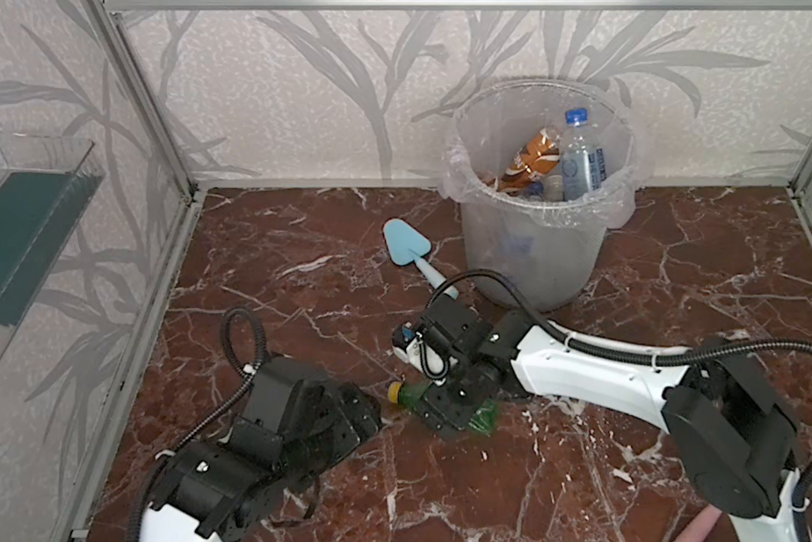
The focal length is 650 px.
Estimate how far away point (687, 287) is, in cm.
109.2
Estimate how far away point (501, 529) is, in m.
0.840
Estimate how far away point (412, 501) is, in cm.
86.4
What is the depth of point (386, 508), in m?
0.858
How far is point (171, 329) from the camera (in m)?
1.038
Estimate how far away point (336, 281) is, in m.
1.101
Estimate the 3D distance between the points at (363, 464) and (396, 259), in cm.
35.8
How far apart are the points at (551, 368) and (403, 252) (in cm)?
55.3
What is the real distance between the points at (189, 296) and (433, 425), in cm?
51.6
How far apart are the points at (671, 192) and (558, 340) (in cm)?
69.8
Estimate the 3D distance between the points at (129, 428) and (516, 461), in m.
0.557
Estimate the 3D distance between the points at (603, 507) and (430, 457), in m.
0.242
